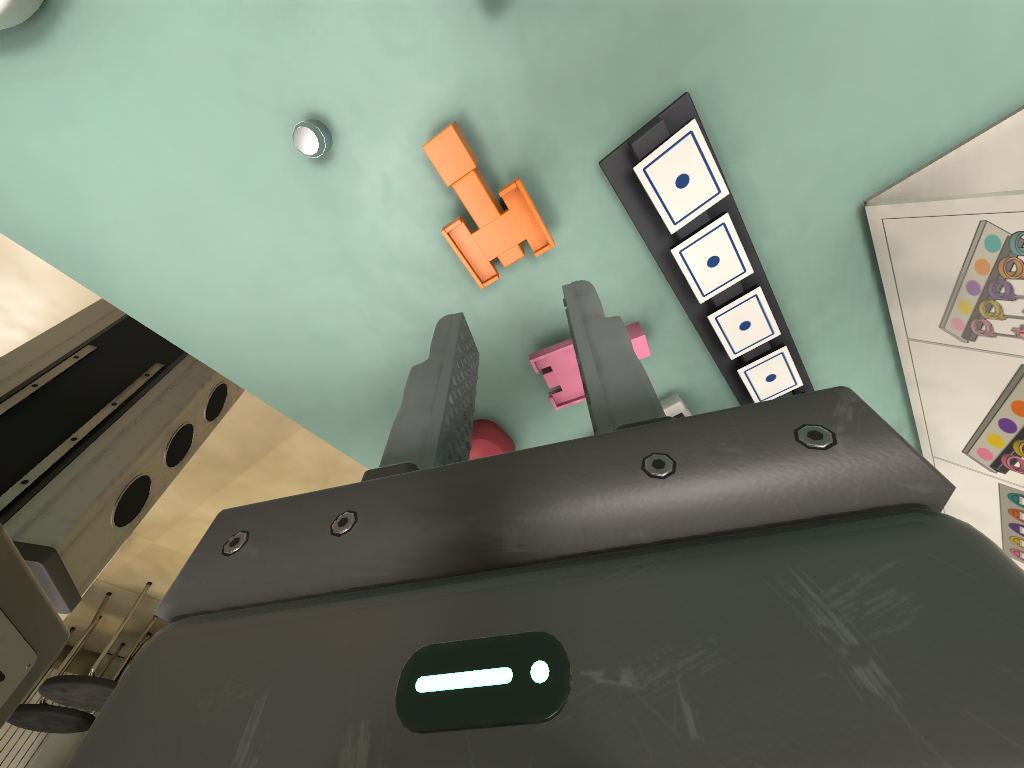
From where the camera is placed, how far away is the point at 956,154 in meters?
0.21

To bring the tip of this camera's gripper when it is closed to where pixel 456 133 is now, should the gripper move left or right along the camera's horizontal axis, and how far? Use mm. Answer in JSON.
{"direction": "left", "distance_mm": 29}

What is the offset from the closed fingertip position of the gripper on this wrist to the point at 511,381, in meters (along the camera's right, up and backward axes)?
(-0.003, -0.021, -0.157)

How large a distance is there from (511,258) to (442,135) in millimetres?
68

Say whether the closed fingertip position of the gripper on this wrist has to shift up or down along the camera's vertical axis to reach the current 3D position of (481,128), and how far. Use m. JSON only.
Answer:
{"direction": "up", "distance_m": 0.107}

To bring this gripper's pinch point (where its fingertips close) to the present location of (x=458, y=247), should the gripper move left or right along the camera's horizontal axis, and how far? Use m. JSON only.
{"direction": "left", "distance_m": 0.032}

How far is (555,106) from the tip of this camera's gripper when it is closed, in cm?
12.6

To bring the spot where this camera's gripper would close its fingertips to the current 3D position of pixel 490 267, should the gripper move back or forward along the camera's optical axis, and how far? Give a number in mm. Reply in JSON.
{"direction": "forward", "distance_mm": 82}

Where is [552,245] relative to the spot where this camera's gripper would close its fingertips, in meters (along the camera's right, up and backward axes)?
(0.020, 0.053, -0.072)

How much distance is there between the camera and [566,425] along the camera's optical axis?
337 millimetres

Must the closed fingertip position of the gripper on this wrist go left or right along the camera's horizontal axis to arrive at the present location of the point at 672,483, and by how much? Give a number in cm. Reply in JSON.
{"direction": "right", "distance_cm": 2.0}

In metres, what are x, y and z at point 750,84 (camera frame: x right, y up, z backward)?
(0.115, 0.145, -0.197)

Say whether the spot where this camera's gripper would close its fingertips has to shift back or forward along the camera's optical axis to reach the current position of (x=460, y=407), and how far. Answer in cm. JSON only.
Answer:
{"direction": "back", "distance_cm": 3.3}

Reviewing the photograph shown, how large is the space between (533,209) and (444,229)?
0.158 ft

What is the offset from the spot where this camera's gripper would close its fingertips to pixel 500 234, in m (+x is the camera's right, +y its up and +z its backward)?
(-0.009, 0.058, -0.071)

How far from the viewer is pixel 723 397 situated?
0.32 m

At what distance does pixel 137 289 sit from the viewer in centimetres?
25.8

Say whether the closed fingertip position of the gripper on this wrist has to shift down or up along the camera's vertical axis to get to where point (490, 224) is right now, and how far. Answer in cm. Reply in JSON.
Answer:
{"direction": "up", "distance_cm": 6.2}

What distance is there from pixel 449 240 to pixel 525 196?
4.6 centimetres

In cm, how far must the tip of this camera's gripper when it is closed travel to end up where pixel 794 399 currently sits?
10.2
